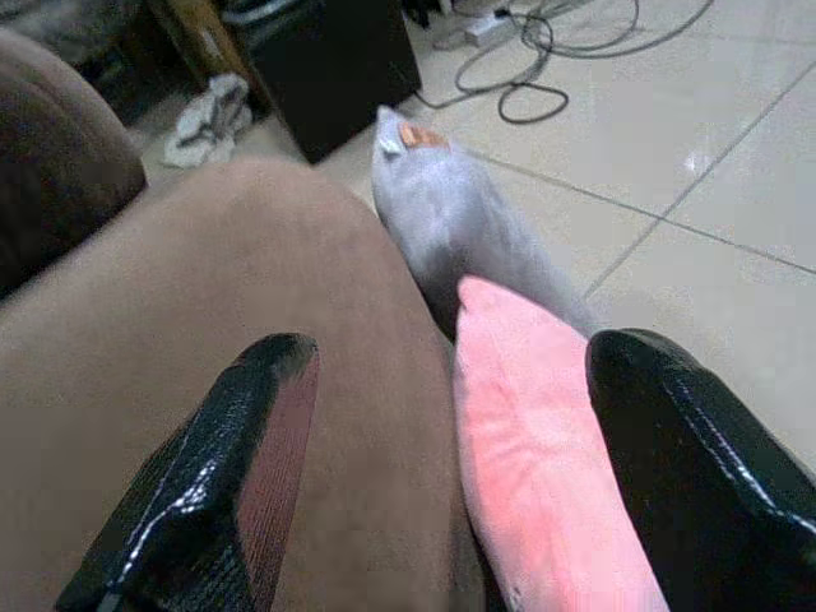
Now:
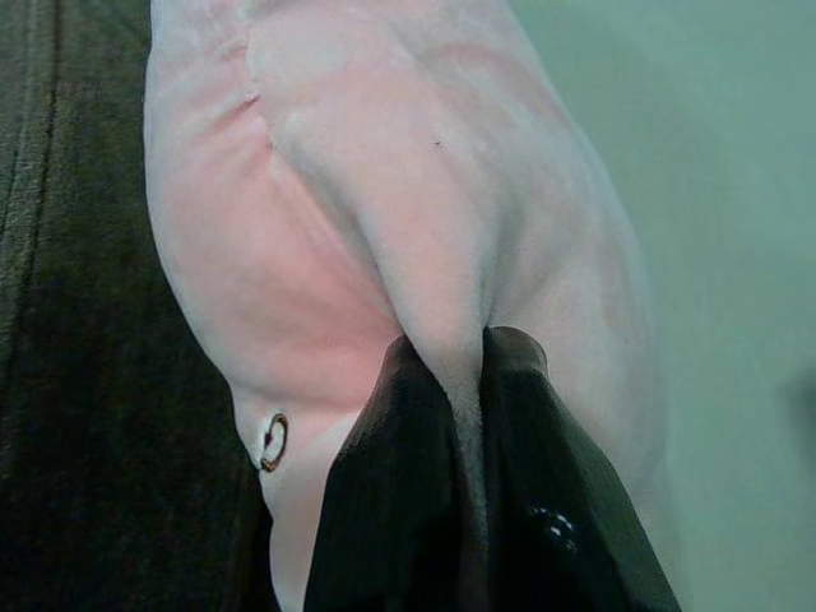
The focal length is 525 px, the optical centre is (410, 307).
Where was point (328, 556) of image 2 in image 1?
on the gripper
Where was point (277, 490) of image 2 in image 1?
out of view
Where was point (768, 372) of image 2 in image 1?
out of view
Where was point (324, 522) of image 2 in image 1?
on the gripper
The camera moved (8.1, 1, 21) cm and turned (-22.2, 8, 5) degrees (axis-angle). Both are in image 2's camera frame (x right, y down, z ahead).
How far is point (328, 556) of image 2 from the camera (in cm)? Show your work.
Same point in image 1: it moves with the camera, so can't triangulate
Depth ≈ 6.0 cm
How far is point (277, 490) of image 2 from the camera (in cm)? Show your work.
Same point in image 1: out of view, so can't triangulate
Depth ≈ 11.6 cm
